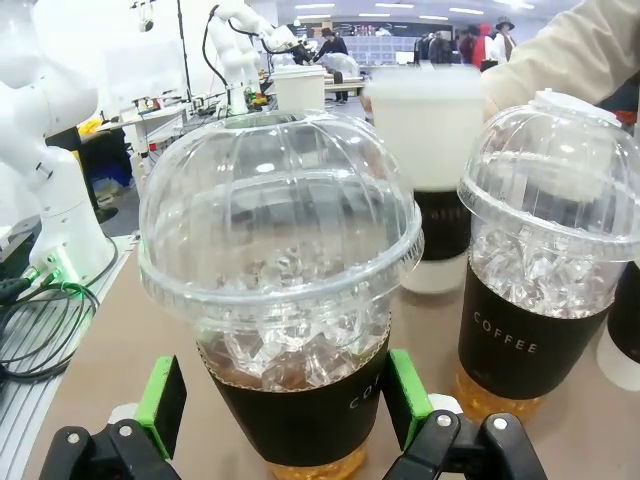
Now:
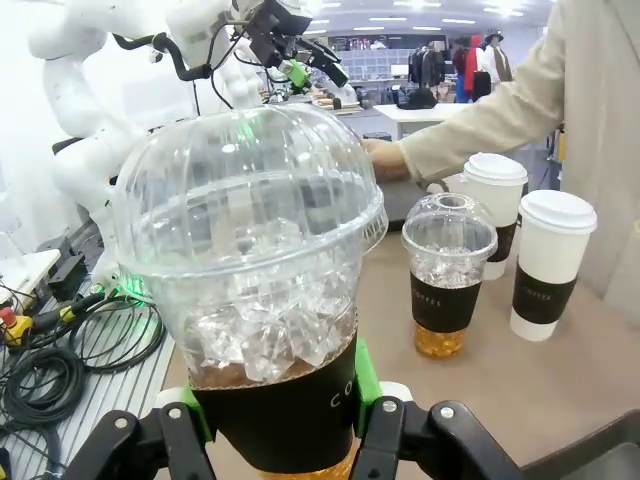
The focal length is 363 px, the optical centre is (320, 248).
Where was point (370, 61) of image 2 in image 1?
[374, 47]
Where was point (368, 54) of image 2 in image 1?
[373, 40]
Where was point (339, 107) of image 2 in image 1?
[340, 81]
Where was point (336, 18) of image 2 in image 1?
[341, 4]
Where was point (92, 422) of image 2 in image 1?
[2, 446]
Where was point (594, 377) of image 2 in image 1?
out of view
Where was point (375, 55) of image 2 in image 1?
[380, 42]
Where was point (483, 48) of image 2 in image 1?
[492, 37]
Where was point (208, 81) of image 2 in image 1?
[200, 51]
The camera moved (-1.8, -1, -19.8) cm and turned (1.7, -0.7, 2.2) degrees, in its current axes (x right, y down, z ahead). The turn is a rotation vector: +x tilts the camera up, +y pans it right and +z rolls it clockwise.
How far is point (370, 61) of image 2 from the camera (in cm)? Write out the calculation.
Same point in image 1: (374, 47)
Lens distortion: too large to triangulate
Depth by eye ≈ 577.0 cm
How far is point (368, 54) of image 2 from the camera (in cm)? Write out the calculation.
Same point in image 1: (373, 40)
Lens distortion: too large to triangulate
Depth by eye ≈ 568.6 cm
